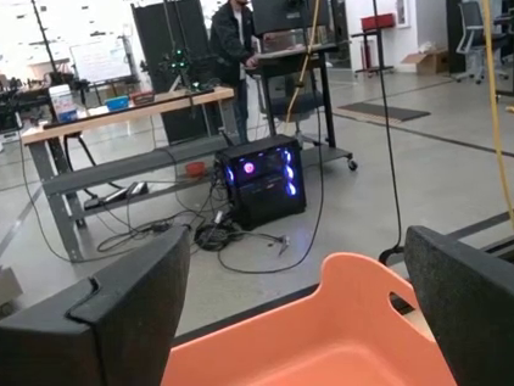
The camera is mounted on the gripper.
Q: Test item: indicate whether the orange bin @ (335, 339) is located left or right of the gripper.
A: right
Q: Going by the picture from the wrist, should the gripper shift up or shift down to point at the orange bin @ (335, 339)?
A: down
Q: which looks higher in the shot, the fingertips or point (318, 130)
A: point (318, 130)
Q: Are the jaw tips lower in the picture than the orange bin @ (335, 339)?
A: no
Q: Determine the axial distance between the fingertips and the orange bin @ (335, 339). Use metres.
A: 0.159 metres
